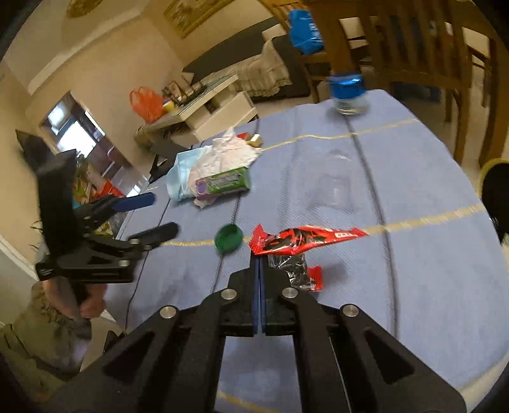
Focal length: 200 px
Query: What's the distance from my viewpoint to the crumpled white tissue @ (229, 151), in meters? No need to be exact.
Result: 0.30 meters.
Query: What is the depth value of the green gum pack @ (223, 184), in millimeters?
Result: 258 millimeters.
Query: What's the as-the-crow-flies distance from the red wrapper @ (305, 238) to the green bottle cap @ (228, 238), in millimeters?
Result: 120 millimeters.
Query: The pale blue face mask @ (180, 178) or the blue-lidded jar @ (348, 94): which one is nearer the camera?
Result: The blue-lidded jar.
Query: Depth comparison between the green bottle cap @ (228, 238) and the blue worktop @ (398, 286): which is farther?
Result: The green bottle cap.
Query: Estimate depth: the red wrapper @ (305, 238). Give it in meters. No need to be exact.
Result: 0.11 meters.
